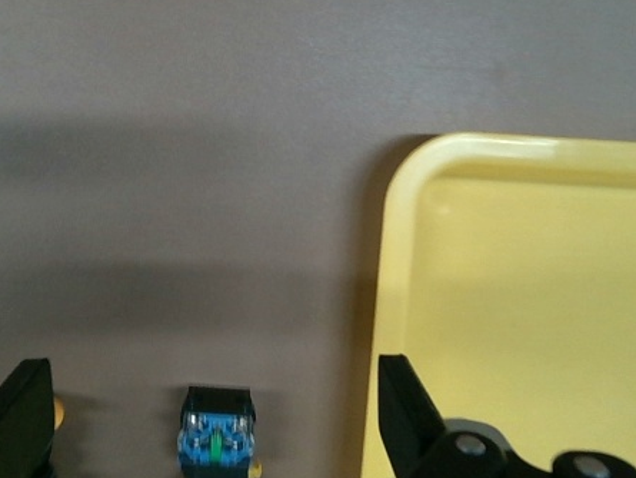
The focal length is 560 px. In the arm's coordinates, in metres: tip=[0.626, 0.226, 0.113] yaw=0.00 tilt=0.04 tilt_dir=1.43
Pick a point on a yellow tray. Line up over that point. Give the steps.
Yellow tray: pixel (542, 298)
Going straight down, the gripper lands at: (227, 266)
Error right in the picture ~ 0.163 m
Error up in the picture ~ -0.020 m
Picture right, in the arm's axes = (cos(yaw), sin(yaw)) = (cos(0.00), sin(0.00)) = (1.000, 0.000)
Picture up, in the arm's axes = (-sin(yaw), cos(yaw)) = (0.000, 1.000)
Move = error right * picture right + error up * picture up = 0.163 * (1.000, 0.000) + (-0.020) * (0.000, 1.000) = (0.163, -0.020) m
New position = tip + move = (0.626, 0.226) + (0.163, -0.020) = (0.789, 0.206) m
Length of the move = sqrt(0.163**2 + (-0.020)**2) = 0.164 m
Lined up before the move (within 0.02 m)? 0.164 >= 0.02, so no
